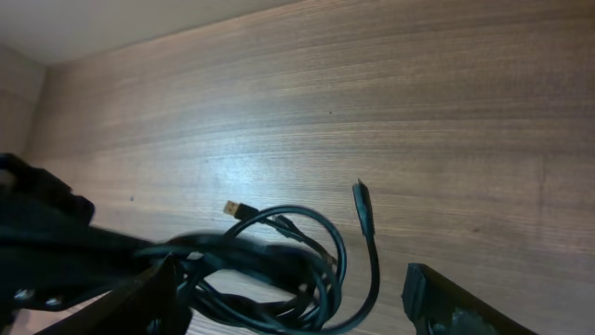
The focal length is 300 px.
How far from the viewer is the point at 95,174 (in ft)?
2.146

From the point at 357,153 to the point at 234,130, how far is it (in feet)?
0.721

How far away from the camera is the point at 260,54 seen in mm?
536

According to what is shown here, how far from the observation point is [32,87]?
82.0 cm

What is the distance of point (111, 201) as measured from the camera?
2.014ft

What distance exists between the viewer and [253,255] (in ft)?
0.519

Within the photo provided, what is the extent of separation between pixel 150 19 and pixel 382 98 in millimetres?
508

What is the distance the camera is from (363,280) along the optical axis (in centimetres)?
38.1

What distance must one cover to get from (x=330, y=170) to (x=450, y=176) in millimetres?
154

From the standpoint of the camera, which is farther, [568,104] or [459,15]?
[459,15]

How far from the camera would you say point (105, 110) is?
0.693m

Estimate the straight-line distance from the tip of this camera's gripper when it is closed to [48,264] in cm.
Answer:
13.2

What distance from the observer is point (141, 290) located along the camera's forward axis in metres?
0.073

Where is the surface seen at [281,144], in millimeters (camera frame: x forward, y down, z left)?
(476, -35, 21)

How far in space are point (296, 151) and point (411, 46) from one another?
8.76 inches

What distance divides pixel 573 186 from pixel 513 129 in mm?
82

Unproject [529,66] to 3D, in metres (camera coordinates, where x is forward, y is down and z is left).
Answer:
(0.357, -0.120, -0.282)

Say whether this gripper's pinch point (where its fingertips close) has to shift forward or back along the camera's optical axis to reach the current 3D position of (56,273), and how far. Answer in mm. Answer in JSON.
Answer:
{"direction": "forward", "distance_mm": 52}

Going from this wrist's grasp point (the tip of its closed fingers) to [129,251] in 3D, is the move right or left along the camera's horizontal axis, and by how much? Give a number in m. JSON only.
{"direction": "left", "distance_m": 0.087}

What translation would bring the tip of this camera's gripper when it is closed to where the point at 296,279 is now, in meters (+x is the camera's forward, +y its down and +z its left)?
(0.070, 0.027, -0.001)

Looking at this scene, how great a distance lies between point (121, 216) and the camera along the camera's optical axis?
0.591 metres

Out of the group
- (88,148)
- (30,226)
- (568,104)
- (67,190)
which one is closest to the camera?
(30,226)

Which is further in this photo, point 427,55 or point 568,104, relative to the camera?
point 427,55

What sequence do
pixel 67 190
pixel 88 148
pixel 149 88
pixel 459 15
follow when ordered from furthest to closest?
pixel 88 148
pixel 149 88
pixel 459 15
pixel 67 190

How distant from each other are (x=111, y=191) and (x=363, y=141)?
1.717ft

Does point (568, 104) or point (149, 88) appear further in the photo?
point (149, 88)

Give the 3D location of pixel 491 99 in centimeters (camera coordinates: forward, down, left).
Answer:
(36.6, -8.3, -24.2)
